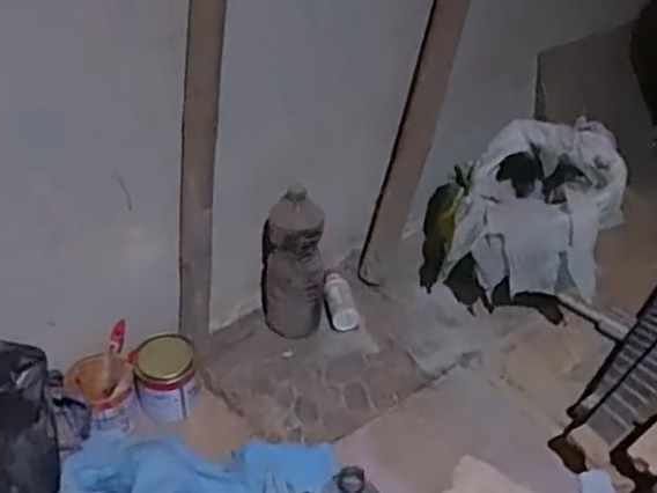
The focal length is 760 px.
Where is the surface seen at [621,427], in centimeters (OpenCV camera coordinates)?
(46.5, 28.7, 121.7)

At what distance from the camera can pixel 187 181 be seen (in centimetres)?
119.3

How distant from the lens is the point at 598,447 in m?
1.211

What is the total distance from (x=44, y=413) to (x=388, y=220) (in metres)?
0.741

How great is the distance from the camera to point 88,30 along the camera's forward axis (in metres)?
0.940

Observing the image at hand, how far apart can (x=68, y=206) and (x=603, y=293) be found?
1.167m

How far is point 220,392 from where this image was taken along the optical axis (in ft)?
4.183

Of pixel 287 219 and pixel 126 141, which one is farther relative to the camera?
pixel 287 219

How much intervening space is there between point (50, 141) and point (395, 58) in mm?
614

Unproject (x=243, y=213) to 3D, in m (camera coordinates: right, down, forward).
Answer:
(-0.149, -0.058, 1.331)

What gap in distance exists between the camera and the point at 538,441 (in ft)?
4.152

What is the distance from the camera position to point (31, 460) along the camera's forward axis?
42.96 inches

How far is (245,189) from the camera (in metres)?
1.301

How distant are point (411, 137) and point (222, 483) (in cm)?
71.8

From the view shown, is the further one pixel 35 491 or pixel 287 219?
pixel 287 219

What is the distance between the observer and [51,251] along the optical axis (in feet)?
3.714

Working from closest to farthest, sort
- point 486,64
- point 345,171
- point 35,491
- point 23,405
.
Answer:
point 23,405
point 35,491
point 345,171
point 486,64

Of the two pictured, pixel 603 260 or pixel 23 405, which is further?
pixel 603 260

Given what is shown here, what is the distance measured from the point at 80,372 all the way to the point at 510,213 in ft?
2.525

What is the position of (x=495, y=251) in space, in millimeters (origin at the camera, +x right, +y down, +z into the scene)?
(289, 9, 1321)

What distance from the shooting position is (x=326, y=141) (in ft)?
4.431

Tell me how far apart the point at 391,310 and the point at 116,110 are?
677 millimetres

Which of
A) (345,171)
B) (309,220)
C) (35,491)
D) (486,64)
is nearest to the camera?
(35,491)
